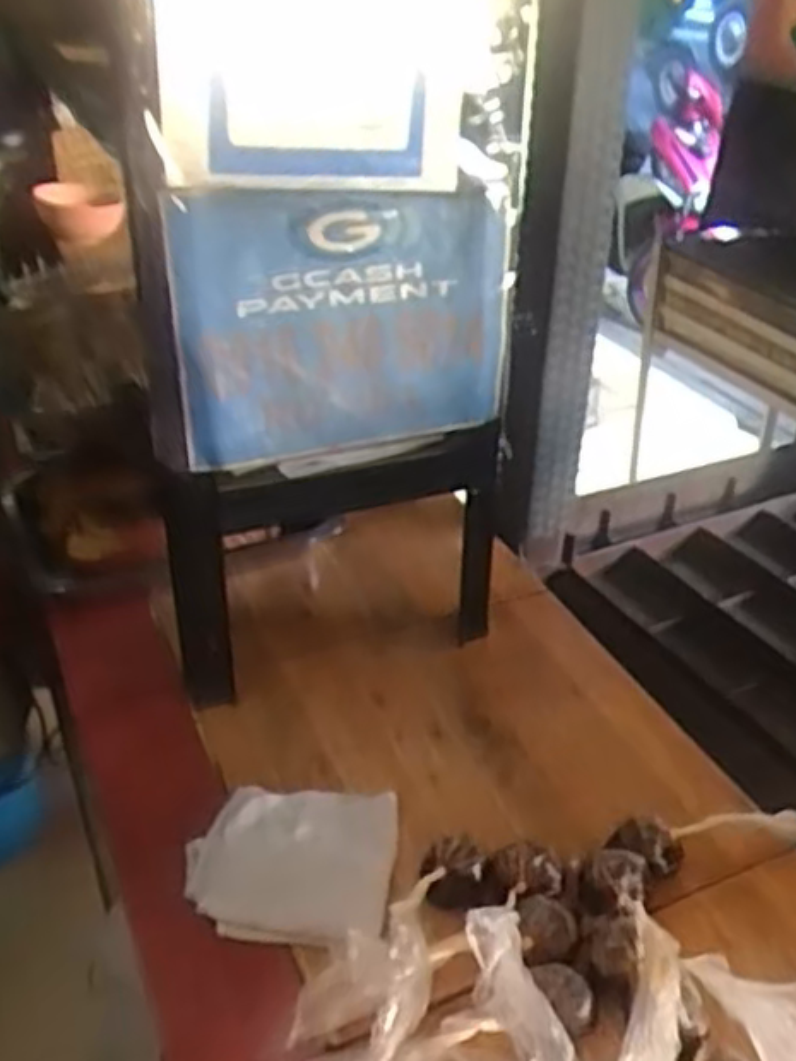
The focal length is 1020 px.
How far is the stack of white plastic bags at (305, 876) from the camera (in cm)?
79.4
